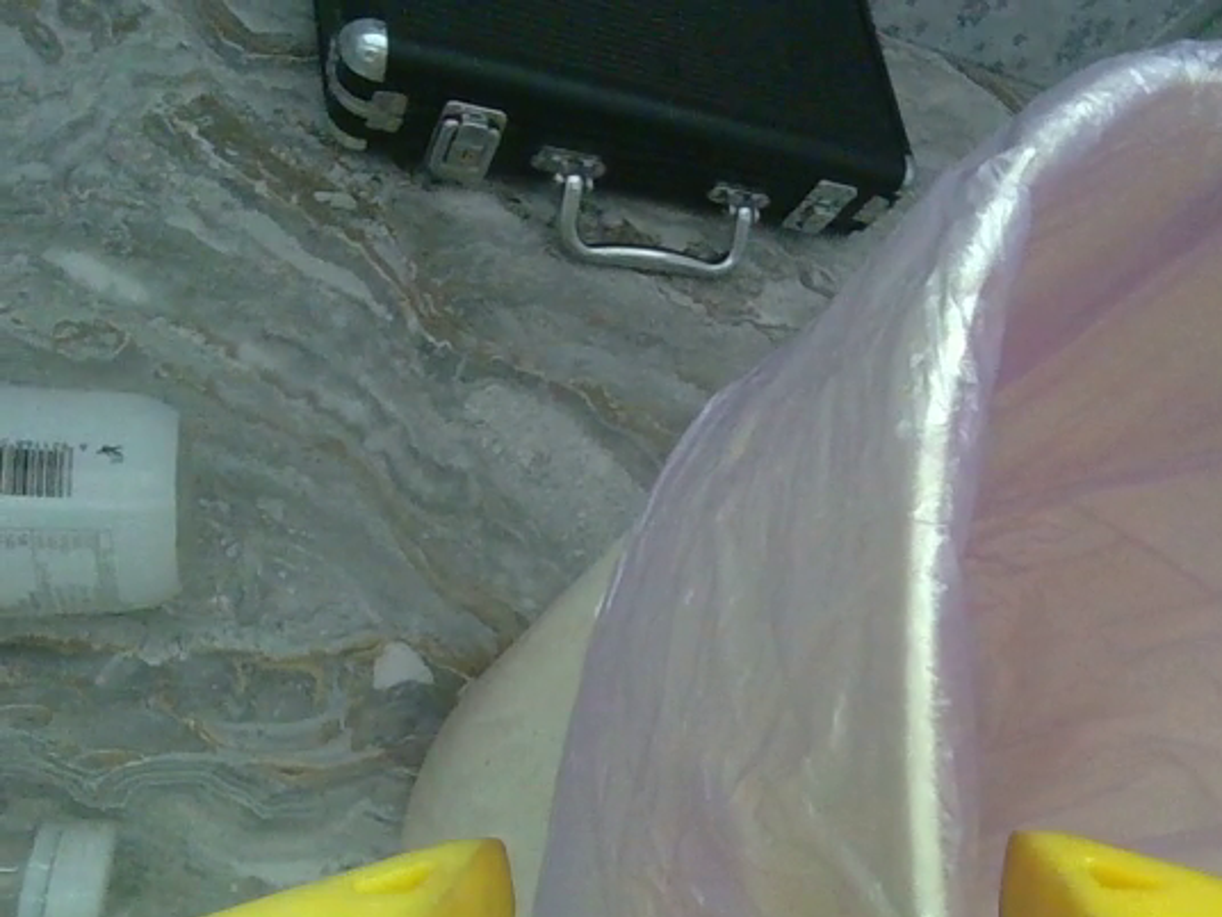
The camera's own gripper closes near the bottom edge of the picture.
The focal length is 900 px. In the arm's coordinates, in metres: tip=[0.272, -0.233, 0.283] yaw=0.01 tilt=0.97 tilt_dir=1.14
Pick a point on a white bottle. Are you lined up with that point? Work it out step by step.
White bottle: pixel (87, 457)
Going straight down, the gripper lands at: (753, 885)
Error right in the image ≈ -0.097 m
Error up in the image ≈ 0.118 m
Image right, in the arm's axes = (cos(yaw), sin(yaw)) = (cos(0.01), sin(0.01)) = (1.000, 0.010)
Image up, in the arm's axes = (-sin(yaw), cos(yaw)) = (-0.010, 1.000)
Move = error right × image right + error up × image up = -0.097 × (1.000, 0.010) + 0.118 × (-0.010, 1.000) = (-0.098, 0.117) m
New position = tip + move = (0.272, -0.233) + (-0.098, 0.117) = (0.174, -0.116) m
Length of the move = √((-0.098)² + 0.117²) = 0.153 m
Lined up (within 0.02 m)? 0.153 ≥ 0.02, so no
